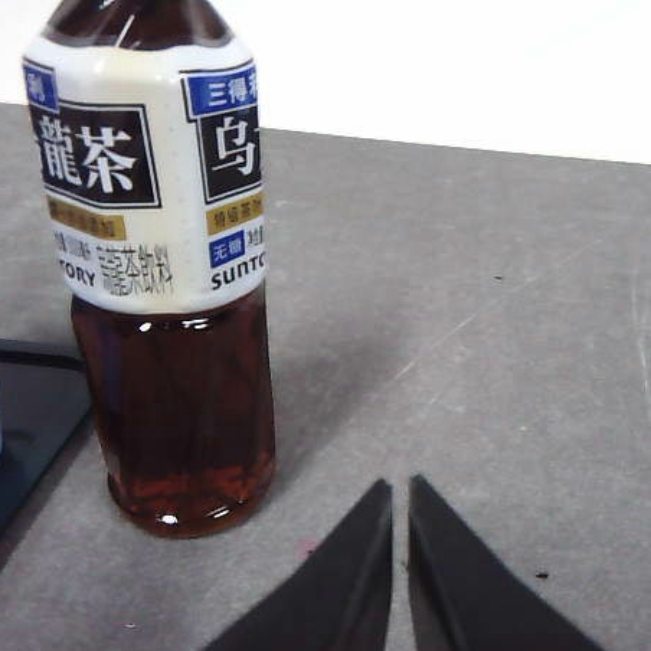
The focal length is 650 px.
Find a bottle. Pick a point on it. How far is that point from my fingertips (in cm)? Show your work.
Where the fingertips would meet: pixel (402, 499), depth ≈ 12.3 cm
Bottle: pixel (141, 85), depth ≈ 16.2 cm
Forward = object depth − fingertip depth = 16.2 − 12.3 = 3.9 cm
Right of the fingertips ≈ -6.4 cm
Down from the fingertips ≈ -9.4 cm
Distance = √(forward² + right² + down²) = √(3.9² + (-6.4)² + (-9.4)²) = 12.0 cm
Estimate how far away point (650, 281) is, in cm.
46.0
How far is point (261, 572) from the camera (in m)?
0.238
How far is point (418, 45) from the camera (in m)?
0.634
